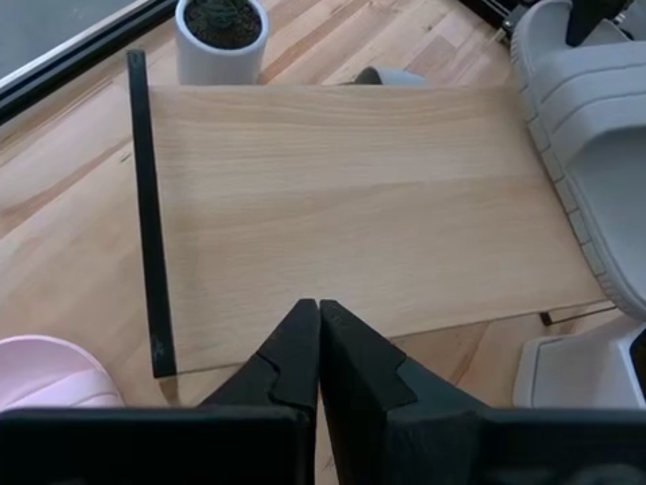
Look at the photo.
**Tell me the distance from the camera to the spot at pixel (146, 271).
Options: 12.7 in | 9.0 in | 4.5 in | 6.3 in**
9.0 in

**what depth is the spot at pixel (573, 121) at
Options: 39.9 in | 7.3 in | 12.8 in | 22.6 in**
12.8 in

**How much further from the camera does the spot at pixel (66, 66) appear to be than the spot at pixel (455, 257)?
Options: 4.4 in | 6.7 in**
4.4 in

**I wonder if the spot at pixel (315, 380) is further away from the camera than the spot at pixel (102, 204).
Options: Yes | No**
No

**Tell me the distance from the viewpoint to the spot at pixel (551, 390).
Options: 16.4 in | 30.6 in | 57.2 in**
16.4 in

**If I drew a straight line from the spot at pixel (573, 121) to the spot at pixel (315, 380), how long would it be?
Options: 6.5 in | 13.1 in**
13.1 in

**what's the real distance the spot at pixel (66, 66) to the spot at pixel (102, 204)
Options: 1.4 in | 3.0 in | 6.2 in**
6.2 in

